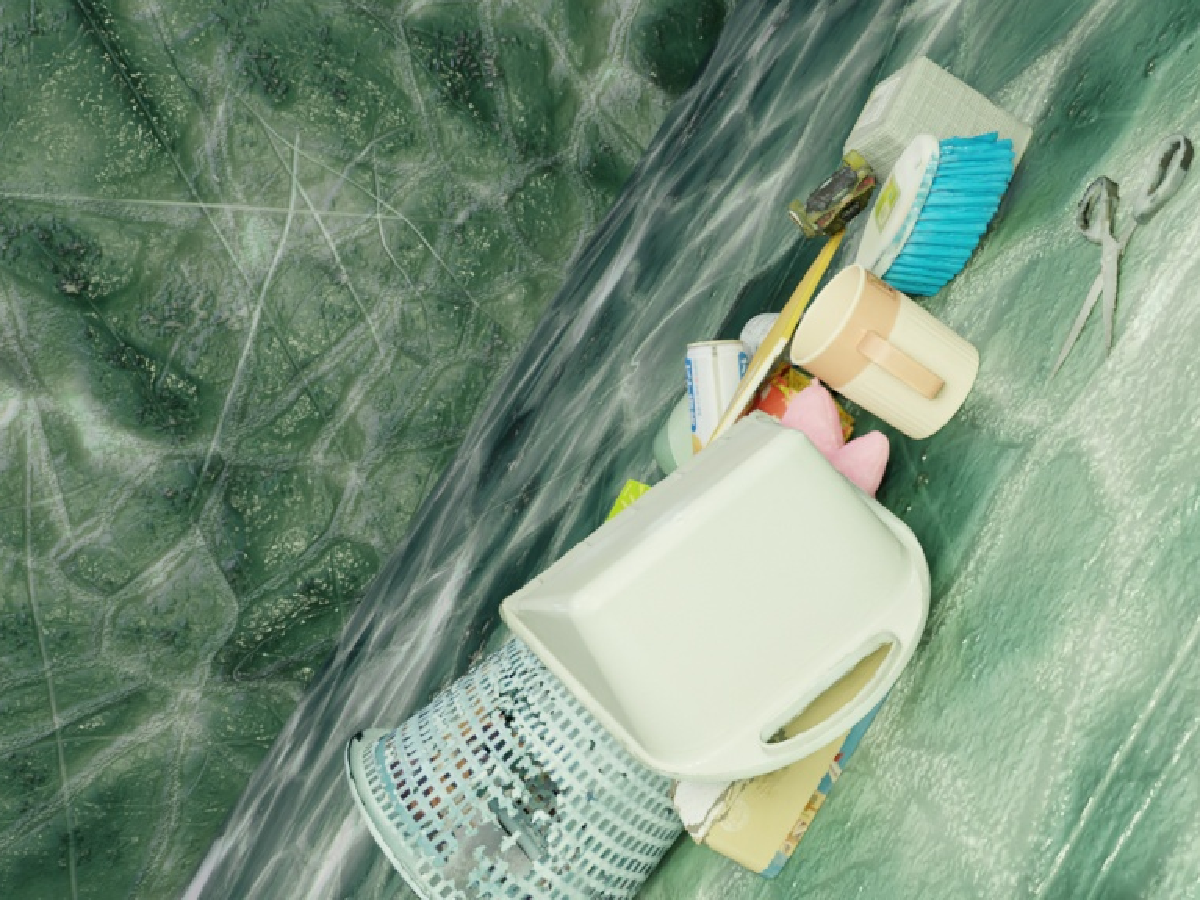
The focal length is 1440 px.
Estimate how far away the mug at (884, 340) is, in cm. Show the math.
Edges: (809, 304), (963, 404)
Physical span across the line of sight ≈ 12.5 cm
Apparent span = √((963 - 809)² + (404 - 304)²) = 184 px
Distance = focal length × physical span / apparent span = 1440 × 12.5 / 184 = 97.8 cm
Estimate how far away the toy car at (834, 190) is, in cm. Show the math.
Edges: (800, 230), (870, 166)
Physical span across the line of sight ≈ 7.5 cm
Apparent span = √((870 - 800)² + (230 - 166)²) = 95 px
Distance = focal length × physical span / apparent span = 1440 × 7.5 / 95 = 113.7 cm
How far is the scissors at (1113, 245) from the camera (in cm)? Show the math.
Edges: (1188, 138), (1054, 371)
Physical span across the line of sight ≈ 16.8 cm
Apparent span = √((1188 - 1054)² + (371 - 138)²) = 269 px
Distance = focal length × physical span / apparent span = 1440 × 16.8 / 269 = 89.9 cm
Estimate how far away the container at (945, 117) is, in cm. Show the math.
Edges: (888, 78), (1018, 163)
Physical span across the line of sight ≈ 12.6 cm
Apparent span = √((1018 - 888)² + (163 - 78)²) = 155 px
Distance = focal length × physical span / apparent span = 1440 × 12.6 / 155 = 117.1 cm
